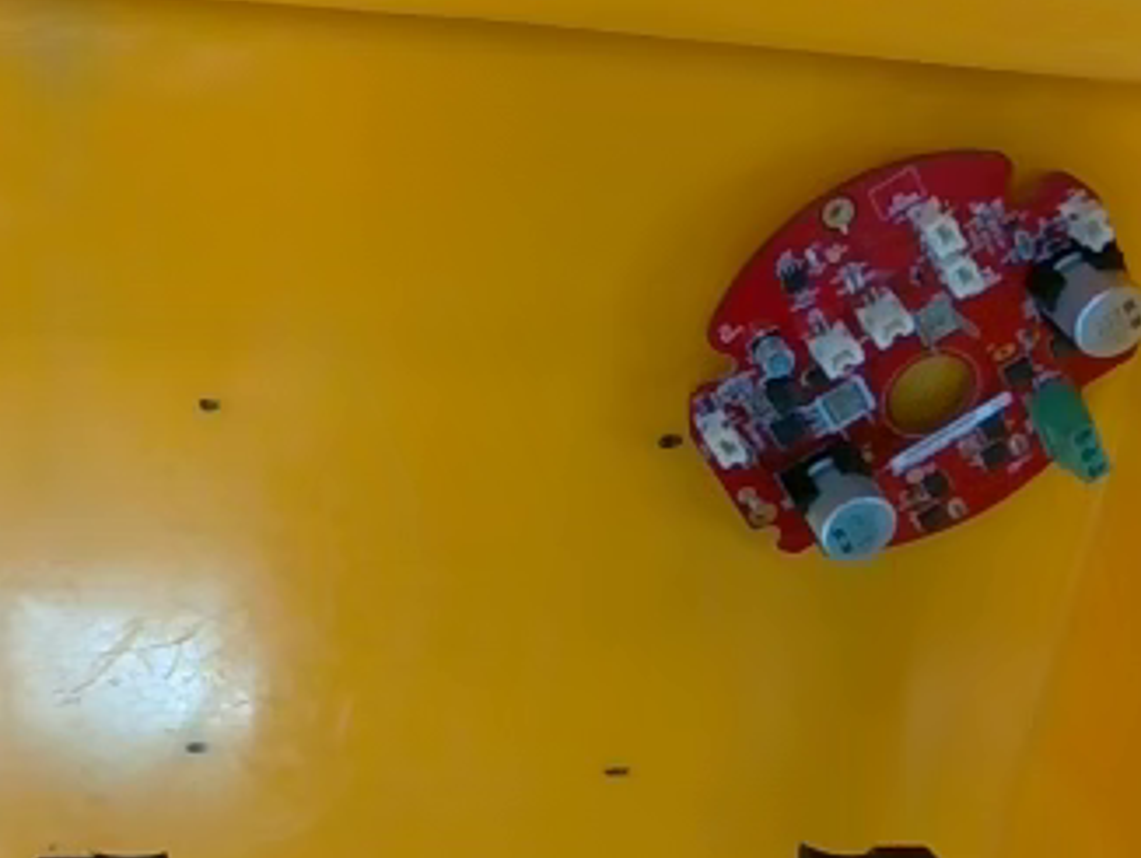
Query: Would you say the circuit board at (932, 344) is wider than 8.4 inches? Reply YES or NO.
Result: NO
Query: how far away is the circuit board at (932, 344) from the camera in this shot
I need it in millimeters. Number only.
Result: 273
